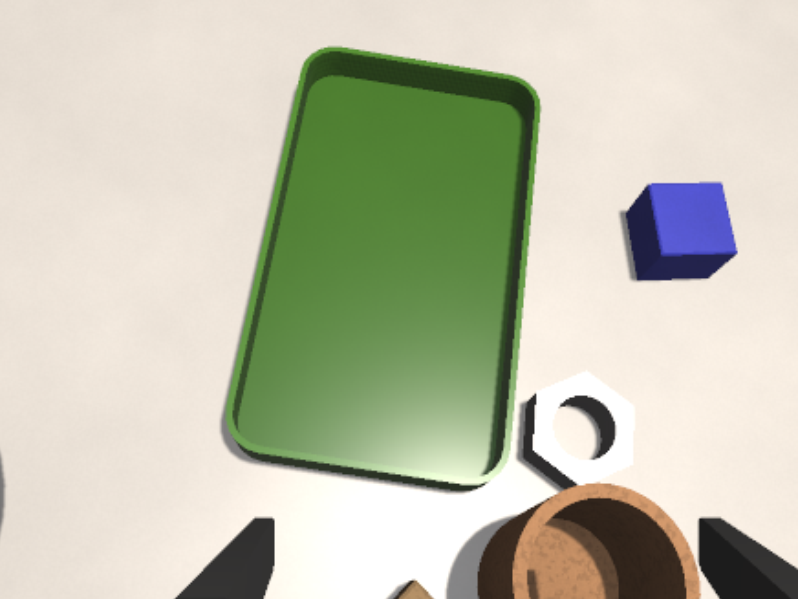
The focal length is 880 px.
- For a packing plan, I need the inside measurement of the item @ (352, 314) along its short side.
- approx. 68 millimetres
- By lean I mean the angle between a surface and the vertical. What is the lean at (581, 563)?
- approx. 90°
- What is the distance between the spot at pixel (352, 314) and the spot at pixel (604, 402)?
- approx. 71 millimetres
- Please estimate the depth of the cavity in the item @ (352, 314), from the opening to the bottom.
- approx. 13 millimetres
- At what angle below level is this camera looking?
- approx. 71°
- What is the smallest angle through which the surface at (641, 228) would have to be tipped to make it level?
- approx. 90°
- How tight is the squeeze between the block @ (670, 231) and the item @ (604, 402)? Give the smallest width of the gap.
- approx. 37 millimetres
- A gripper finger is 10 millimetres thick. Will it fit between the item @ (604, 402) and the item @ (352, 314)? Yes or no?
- no
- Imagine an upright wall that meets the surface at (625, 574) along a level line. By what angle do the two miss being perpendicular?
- approx. 88°
